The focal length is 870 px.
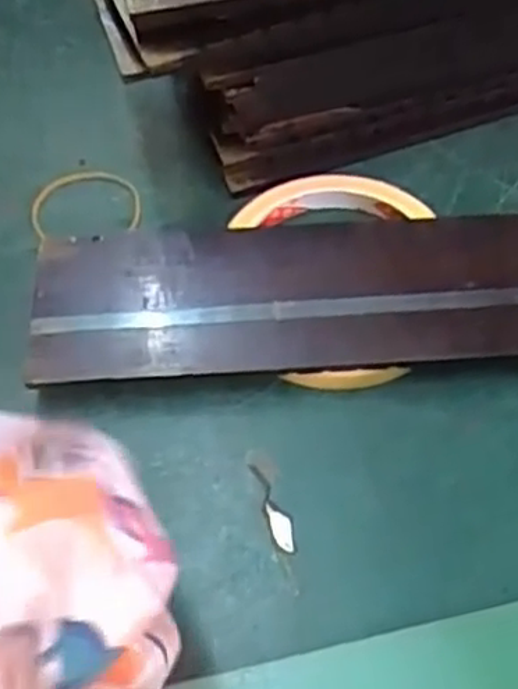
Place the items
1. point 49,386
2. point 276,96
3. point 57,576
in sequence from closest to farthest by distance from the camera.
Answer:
1. point 57,576
2. point 49,386
3. point 276,96

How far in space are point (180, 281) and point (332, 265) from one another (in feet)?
0.187

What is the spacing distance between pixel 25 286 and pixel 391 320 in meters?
0.141

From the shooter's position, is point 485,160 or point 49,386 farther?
point 485,160

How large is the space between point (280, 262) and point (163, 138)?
10.0 centimetres

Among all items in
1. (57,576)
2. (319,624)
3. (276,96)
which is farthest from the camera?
(276,96)

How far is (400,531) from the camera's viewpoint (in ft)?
0.935

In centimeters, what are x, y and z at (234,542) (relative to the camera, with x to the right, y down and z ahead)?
(-0.8, 6.6, 28.8)

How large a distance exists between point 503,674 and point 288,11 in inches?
9.27

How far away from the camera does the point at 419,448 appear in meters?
0.300

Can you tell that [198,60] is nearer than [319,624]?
No

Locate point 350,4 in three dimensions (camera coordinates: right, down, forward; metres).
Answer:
(0.033, -0.123, 0.319)

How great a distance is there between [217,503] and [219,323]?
2.56 inches

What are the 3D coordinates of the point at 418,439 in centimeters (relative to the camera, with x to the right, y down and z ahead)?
(5.6, 3.3, 30.3)

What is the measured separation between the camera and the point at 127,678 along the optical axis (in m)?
0.211

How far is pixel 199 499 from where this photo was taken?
0.296 metres

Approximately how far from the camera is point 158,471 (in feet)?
0.995

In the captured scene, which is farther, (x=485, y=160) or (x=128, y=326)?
(x=485, y=160)

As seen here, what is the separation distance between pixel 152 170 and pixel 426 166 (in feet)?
0.384

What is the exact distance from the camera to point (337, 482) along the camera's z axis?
0.296 metres

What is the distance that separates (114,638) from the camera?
19.6cm

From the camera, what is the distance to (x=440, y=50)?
35.3 centimetres

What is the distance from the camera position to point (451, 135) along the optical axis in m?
0.382
